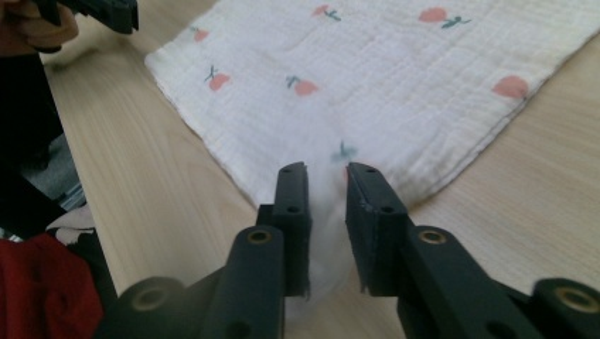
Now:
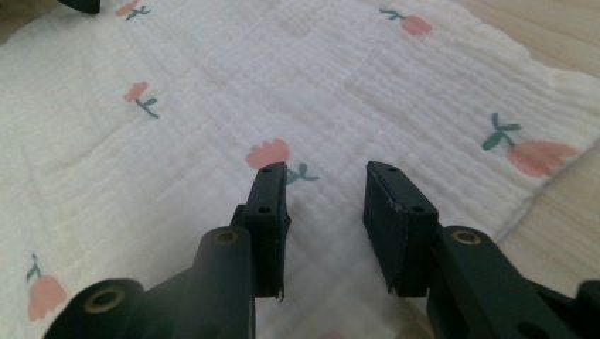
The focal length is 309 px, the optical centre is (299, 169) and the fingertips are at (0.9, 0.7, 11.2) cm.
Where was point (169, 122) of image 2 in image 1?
[347, 23]
